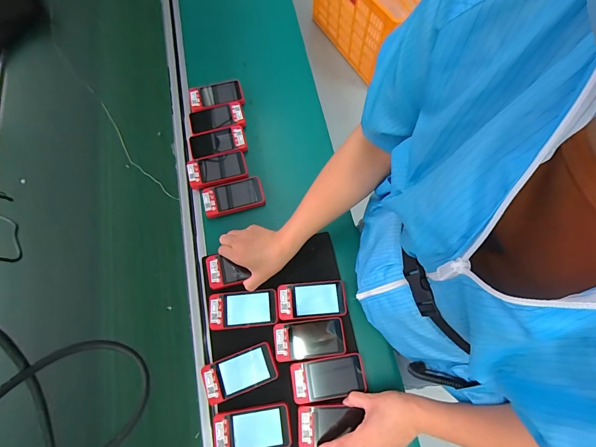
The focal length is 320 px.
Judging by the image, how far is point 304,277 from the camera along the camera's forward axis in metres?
0.585

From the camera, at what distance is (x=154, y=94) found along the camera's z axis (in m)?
0.787

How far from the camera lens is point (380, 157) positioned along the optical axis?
427 millimetres

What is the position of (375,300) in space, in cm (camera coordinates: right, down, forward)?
(10.3, 10.3, 42.5)

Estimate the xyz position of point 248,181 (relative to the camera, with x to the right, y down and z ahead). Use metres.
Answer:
(-0.103, -0.086, 0.660)

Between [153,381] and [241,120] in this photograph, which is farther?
[241,120]

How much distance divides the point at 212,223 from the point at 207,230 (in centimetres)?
1.8

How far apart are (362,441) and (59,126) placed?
1.176 m

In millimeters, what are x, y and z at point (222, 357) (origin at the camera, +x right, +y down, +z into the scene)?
(-127, 228, 541)

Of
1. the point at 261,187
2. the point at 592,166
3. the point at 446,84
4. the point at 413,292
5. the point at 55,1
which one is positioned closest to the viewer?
the point at 592,166

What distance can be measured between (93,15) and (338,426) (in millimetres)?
1450

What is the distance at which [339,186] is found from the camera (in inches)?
17.85

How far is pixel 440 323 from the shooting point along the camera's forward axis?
356 mm

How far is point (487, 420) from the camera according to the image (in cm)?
38.5

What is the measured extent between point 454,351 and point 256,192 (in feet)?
1.437

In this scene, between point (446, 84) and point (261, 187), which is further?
point (261, 187)

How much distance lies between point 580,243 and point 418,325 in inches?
8.50

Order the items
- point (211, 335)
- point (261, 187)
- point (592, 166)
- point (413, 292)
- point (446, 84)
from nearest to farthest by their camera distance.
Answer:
point (592, 166) < point (446, 84) < point (413, 292) < point (211, 335) < point (261, 187)

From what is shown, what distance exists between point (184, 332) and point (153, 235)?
208 mm

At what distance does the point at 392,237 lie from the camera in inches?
15.91

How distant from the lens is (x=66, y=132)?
3.367ft

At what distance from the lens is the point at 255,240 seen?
1.792 feet

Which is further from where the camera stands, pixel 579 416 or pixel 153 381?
pixel 153 381
